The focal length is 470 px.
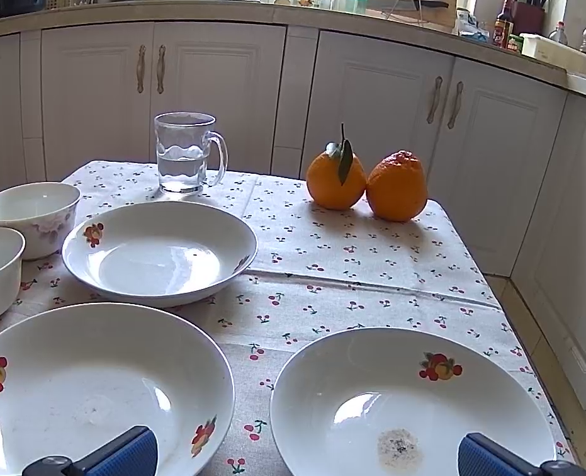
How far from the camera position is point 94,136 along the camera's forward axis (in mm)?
1346

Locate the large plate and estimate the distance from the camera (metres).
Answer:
[93,391], 0.275 metres

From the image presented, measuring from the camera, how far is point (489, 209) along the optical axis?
1.399m

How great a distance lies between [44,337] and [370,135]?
3.826 ft

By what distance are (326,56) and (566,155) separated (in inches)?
29.23

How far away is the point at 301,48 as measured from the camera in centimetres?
122.6

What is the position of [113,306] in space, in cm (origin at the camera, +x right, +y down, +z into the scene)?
(-13.0, 4.6, 31.9)

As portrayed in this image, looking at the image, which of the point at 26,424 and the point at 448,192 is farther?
the point at 448,192

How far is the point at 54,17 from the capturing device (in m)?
1.154

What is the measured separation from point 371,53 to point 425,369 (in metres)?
1.092

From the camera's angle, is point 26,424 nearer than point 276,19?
Yes

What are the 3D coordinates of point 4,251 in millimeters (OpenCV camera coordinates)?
(-260, 1, 368)

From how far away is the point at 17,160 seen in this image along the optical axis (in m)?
1.372

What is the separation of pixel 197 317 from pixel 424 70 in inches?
43.63

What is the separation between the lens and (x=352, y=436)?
0.275m

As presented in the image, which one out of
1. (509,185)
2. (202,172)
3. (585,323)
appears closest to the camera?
(202,172)

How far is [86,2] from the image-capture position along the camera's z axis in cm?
137.6

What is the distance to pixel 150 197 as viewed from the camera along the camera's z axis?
23.45 inches
